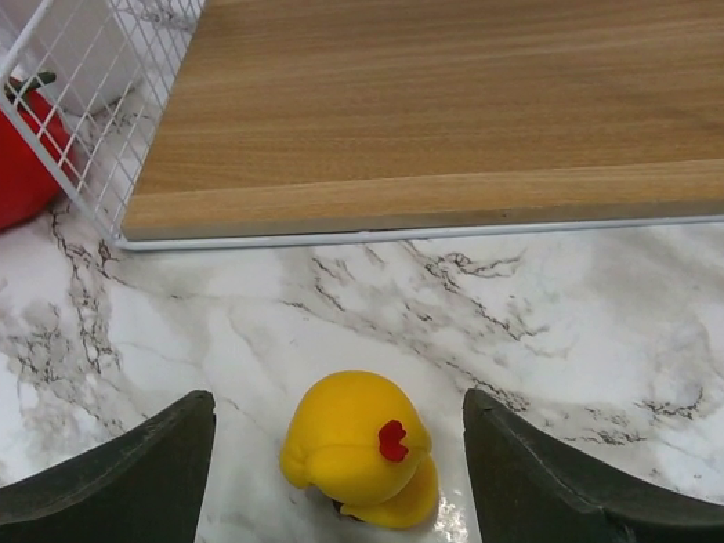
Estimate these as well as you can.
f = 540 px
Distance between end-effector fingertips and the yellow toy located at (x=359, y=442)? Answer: approximately 2.7 centimetres
